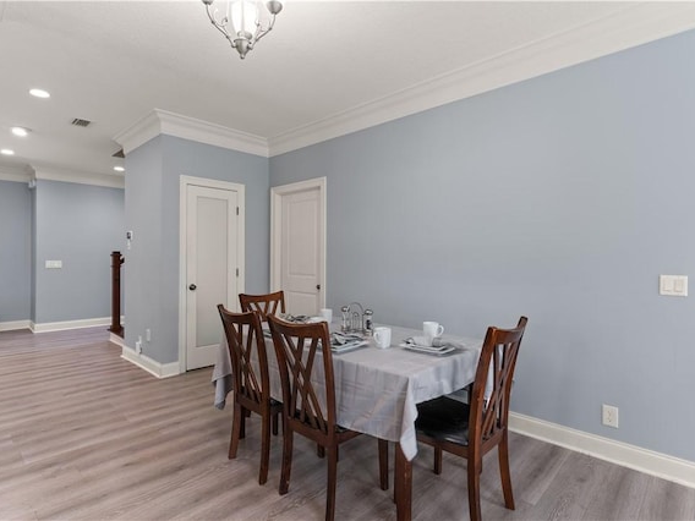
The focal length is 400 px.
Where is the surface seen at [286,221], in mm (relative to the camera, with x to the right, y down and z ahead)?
(-738, -469, 4878)

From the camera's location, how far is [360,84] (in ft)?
11.0

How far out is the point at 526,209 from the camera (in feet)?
9.25

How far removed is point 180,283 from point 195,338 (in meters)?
0.64

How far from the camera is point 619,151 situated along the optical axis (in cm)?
243

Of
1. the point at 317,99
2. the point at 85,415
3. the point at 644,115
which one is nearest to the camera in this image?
the point at 644,115

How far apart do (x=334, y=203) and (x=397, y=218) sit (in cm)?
86

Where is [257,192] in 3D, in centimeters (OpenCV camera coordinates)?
(-111, -84, 495)

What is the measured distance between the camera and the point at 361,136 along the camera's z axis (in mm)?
3946

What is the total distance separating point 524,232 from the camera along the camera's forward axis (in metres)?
2.82

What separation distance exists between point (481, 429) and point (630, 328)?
1310 millimetres

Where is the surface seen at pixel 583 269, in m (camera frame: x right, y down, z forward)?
(1.50, 0.06, 2.57)

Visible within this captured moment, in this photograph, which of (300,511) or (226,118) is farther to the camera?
(226,118)

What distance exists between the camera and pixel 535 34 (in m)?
2.61

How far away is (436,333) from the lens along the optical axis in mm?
2237

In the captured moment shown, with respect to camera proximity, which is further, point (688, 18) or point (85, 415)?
point (85, 415)

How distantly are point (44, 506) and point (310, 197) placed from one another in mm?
3432

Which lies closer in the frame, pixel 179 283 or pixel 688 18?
pixel 688 18

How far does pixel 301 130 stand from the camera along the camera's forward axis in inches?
176

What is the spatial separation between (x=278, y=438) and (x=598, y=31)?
132 inches

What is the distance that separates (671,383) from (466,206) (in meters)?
1.67

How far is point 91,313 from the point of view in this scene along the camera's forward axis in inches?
275

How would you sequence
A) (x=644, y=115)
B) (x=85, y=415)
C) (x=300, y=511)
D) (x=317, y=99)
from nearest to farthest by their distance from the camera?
(x=300, y=511) < (x=644, y=115) < (x=85, y=415) < (x=317, y=99)
